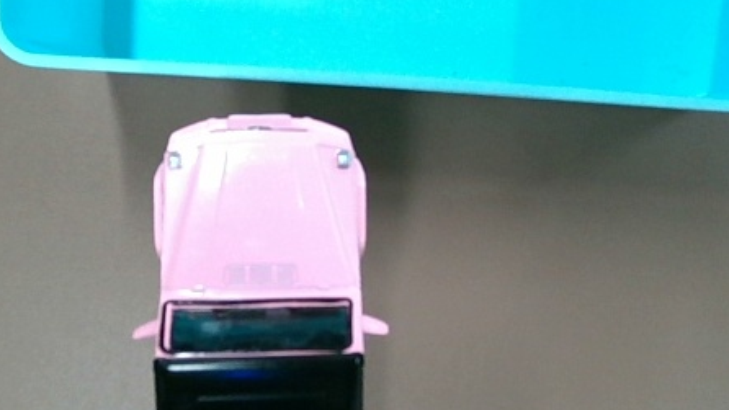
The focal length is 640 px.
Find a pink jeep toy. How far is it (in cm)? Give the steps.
Pixel: (259, 191)
Edges: (255, 114), (261, 351)
Apparent size = sqrt((261 - 255)^2 + (351 - 114)^2) = 237 px
Physical size ≈ 5.6 cm
Distance = focal length * physical size / apparent size = 640 * 5.6 / 237 = 15.1 cm
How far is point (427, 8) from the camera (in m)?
0.298
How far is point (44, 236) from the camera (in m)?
0.298
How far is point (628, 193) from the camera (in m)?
0.316
